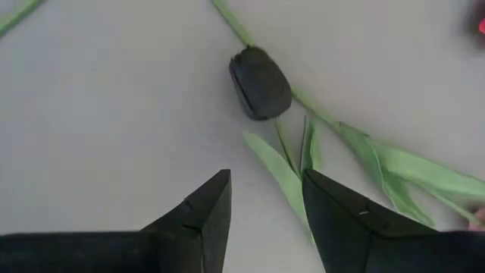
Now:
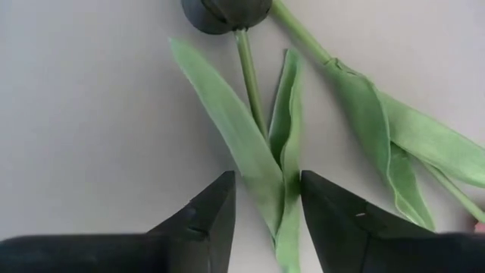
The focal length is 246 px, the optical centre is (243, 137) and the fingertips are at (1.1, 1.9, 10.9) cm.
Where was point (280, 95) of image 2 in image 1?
[306, 147]
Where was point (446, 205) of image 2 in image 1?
[441, 210]
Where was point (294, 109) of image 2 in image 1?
[314, 153]
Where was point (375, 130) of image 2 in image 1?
[370, 161]
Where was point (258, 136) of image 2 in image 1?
[297, 177]
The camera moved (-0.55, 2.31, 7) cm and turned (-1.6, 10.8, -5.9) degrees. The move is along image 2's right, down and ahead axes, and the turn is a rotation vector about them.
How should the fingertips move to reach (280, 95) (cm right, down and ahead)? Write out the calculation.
In image 1: (306, 147)
Lens distortion: small
Without the rotation = (306, 147) rotated by (1.6, -10.8, 5.9) degrees = (257, 144)
Disparity in y = 144 − 95 = 49 px
Pixels from centre = 144 − 137 = 7 px
Depth = (focal length × move down − pixels from centre × move ahead) / disparity = (246 × 2.31 − 7 × 7) / 49 = (568.26 − 49) / 49 = 519.26 / 49 = 10.6 cm
Right of the camera = (x − centre x) × depth / focal length = (280 − 243) × 10.6 / 246 = 1.6 cm
Down from the camera = (y − centre y) × depth / focal length = (95 − 137) × 10.6 / 246 = -1.8 cm
From the fingertips = (right, down, depth) − fingertips = (1.6, -1.8, 10.6) − (1.1, 1.9, 10.9) = (0.5, -3.7, -0.3) cm
If I closed now, would that point be between the fingertips? no
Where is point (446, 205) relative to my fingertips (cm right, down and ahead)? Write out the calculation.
In image 1: (441, 210)
Lens distortion: small
Without the rotation = (441, 210) rotated by (1.6, -10.8, 5.9) degrees = (366, 210)
Disparity in x = 366 − 446 = -80 px
Pixels from centre = 366 − 243 = 123 px
Depth = (focal length × move right − pixels from centre × move ahead) / disparity = (246 × (-0.55) − 123 × 7) / (-80) = (-135.3 − 861) / (-80) = -996.3 / (-80) = 12.5 cm
Right of the camera ≈ 10.5 cm
Down from the camera ≈ 3.4 cm
From the fingertips = (right, down, depth) − fingertips = (10.5, 3.4, 12.5) − (1.1, 1.9, 10.9) = (9.4, 1.5, 1.6) cm
If I closed now, would that point be between the fingertips? no
